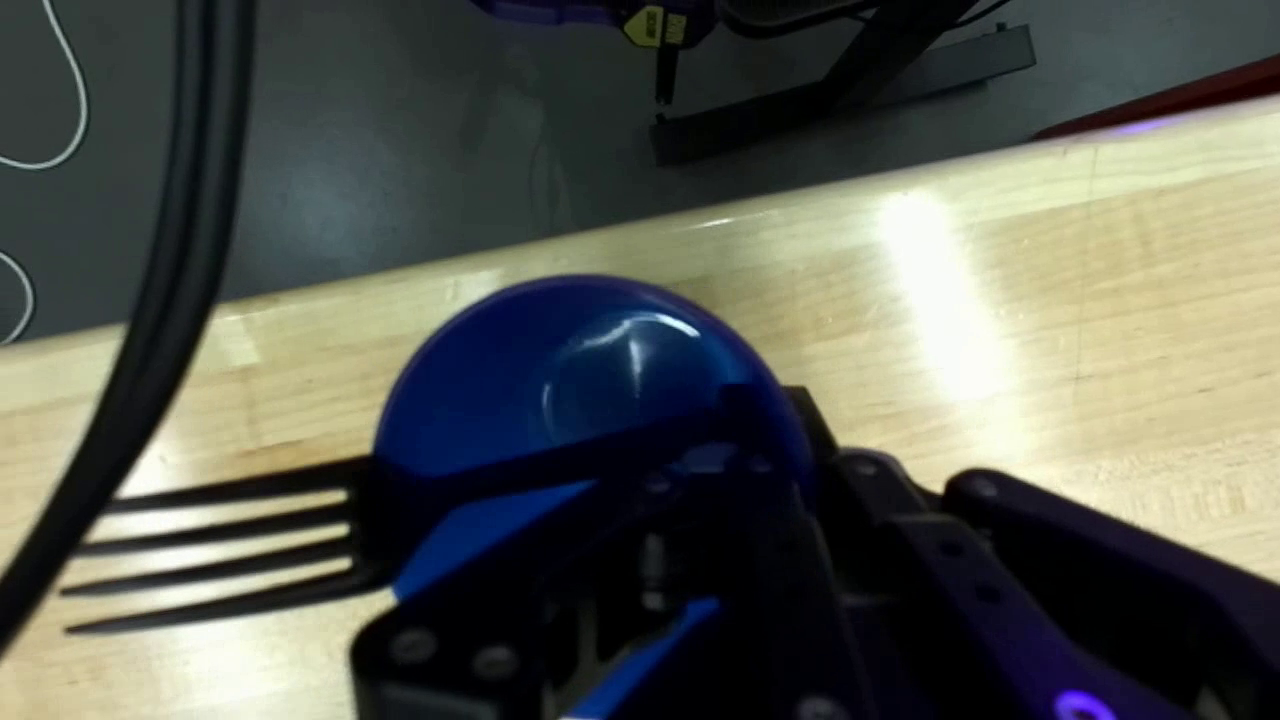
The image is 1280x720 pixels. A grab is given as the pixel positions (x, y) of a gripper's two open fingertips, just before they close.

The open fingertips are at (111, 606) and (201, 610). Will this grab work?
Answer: No

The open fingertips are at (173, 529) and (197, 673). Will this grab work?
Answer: Yes

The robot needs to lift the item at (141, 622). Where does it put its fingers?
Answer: [[140, 566], [171, 651]]

